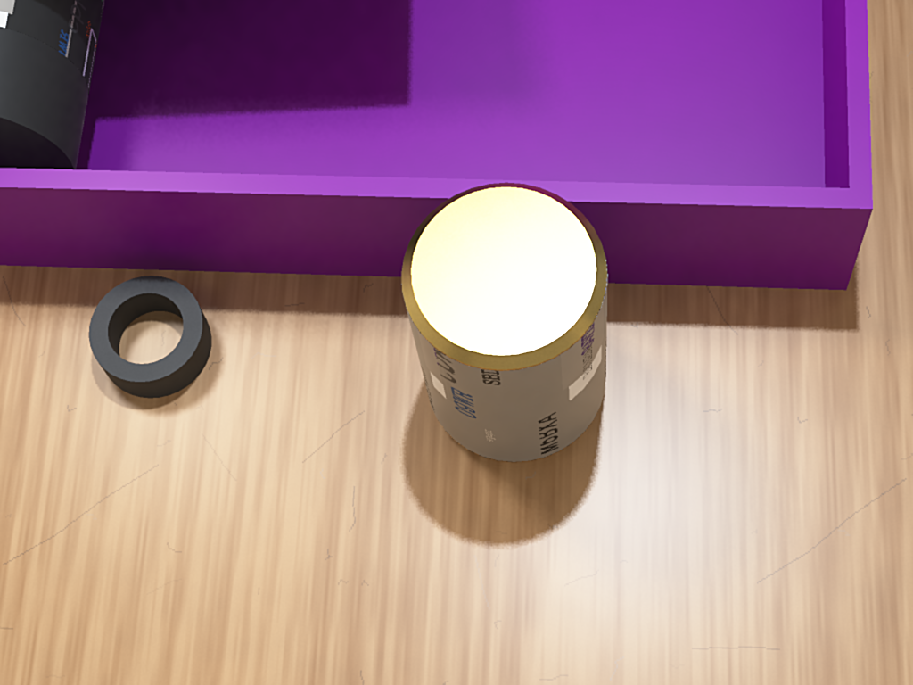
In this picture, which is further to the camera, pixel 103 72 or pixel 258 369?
pixel 103 72

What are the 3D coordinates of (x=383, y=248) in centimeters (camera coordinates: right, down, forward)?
(-3.0, -3.9, 71.5)

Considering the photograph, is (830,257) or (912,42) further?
(912,42)

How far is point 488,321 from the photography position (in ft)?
2.00

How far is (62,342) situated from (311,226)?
0.13 metres

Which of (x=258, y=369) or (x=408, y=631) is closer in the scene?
(x=408, y=631)

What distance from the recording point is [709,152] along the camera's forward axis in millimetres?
749

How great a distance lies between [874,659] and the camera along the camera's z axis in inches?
26.13

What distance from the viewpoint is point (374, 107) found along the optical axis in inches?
30.33

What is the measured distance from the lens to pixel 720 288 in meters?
0.73

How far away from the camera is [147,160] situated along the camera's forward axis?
0.77m

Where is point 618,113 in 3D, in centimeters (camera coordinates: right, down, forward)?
(7.1, -10.1, 76.0)

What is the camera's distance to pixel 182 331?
0.74 m

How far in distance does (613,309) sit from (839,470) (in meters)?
0.11

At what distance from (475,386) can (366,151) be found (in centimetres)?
17.5

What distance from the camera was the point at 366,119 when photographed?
768 mm

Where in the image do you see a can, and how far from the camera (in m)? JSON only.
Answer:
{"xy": [509, 319], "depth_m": 0.610}

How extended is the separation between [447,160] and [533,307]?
165mm
